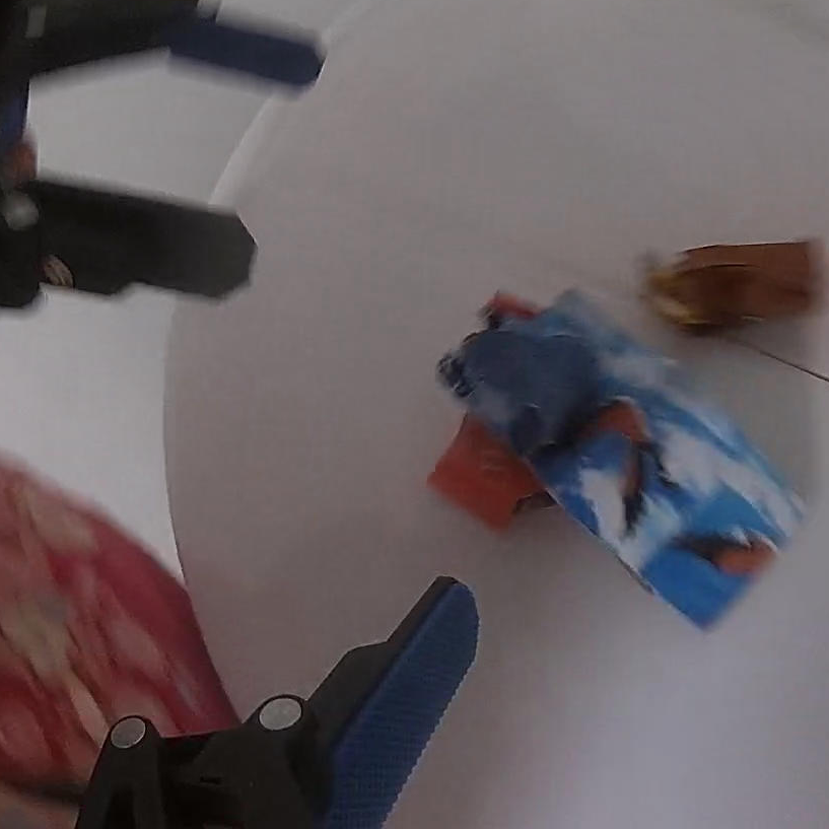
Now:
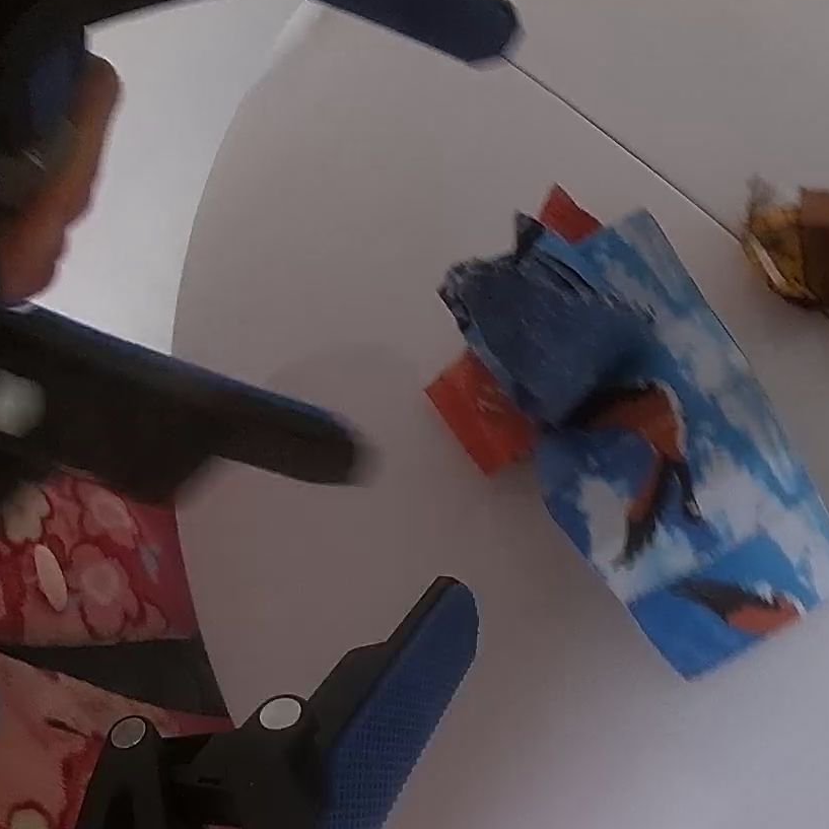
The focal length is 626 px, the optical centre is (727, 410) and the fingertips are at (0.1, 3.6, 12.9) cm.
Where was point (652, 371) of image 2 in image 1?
[611, 393]
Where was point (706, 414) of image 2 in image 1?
[658, 402]
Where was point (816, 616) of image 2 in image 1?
[787, 550]
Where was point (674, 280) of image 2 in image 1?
[607, 332]
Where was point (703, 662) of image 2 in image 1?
[709, 608]
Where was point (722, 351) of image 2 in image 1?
[658, 364]
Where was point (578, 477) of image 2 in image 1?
[578, 473]
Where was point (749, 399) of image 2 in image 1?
[686, 386]
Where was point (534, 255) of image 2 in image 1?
[504, 329]
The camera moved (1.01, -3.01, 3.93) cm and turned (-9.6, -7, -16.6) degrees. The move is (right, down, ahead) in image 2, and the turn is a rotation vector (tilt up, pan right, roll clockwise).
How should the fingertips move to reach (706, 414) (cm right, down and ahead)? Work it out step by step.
Same point in image 1: (658, 402)
Lens distortion: small
Without the rotation = (658, 402) rotated by (9.6, 7, 16.6) degrees = (754, 289)
Disparity in y = 289 − 414 = -125 px
Pixels from centre = 289 − 410 = -121 px
Depth = (focal length × move down − pixels from centre × move ahead) ÷ disparity = (626 × (-3.01) − (-121) × 3.93) ÷ (-125) = (-1884.26 − (-475.53)) ÷ (-125) = -1408.73 ÷ (-125) = 11.3 cm
Right of the camera = (x − centre x) × depth ÷ focal length = (706 − 727) × 11.3 ÷ 626 = -0.4 cm
Down from the camera = (y − centre y) × depth ÷ focal length = (414 − 410) × 11.3 ÷ 626 = 0.1 cm
From the fingertips = (right, down, depth) − fingertips = (-0.4, 0.1, 11.3) − (0.1, 3.6, 12.9) = (-0.5, -3.5, -1.6) cm
If I closed now, would that point be between the fingertips? no
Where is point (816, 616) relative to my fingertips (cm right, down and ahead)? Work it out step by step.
Same point in image 1: (787, 550)
Lens distortion: small
Without the rotation = (787, 550) rotated by (9.6, 7, 16.6) degrees = (835, 468)
Disparity in y = 468 − 616 = -148 px
Pixels from centre = 468 − 410 = 58 px
Depth = (focal length × move down − pixels from centre × move ahead) ÷ disparity = (626 × (-3.01) − 58 × 3.93) ÷ (-148) = (-1884.26 − 227.94) ÷ (-148) = -2112.2 ÷ (-148) = 14.3 cm
Right of the camera ≈ 2.1 cm
Down from the camera ≈ 4.9 cm
From the fingertips = (right, down, depth) − fingertips = (2.1, 4.9, 14.3) − (0.1, 3.6, 12.9) = (2.0, 1.3, 1.4) cm
If I closed now, would that point be between the fingertips? maybe
